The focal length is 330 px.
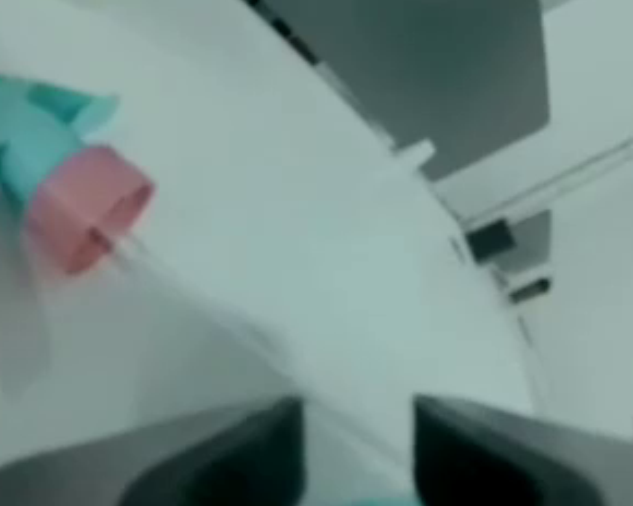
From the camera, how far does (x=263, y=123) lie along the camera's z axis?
192 mm

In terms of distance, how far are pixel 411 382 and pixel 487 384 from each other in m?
0.272

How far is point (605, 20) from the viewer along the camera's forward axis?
1.429 ft

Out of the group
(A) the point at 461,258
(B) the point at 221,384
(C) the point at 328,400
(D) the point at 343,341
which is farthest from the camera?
(A) the point at 461,258

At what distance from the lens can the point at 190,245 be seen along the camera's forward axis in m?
0.115

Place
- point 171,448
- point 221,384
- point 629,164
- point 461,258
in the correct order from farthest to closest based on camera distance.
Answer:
point 629,164 → point 461,258 → point 221,384 → point 171,448

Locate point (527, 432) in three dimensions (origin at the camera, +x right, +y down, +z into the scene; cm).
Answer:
(5.1, 4.6, 6.7)

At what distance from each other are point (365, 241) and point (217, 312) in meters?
0.157

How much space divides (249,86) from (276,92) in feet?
0.110

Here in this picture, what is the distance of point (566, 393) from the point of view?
4.410 feet

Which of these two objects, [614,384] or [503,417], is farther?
[614,384]

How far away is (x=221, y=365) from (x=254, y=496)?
0.141 feet

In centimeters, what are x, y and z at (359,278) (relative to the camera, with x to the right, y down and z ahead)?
(2.8, 1.7, 21.7)

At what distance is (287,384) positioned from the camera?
128 millimetres

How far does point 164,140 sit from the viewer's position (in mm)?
122

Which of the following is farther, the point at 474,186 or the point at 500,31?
the point at 474,186

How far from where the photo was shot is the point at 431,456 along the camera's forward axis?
95 mm

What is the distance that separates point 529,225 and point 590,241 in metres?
0.978

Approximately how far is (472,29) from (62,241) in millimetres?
375

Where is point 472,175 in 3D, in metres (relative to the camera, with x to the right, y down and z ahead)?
(0.526, -0.262, 1.013)

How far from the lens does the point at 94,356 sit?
0.077 meters

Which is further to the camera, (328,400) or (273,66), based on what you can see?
(273,66)

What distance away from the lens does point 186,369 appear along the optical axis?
0.098 m
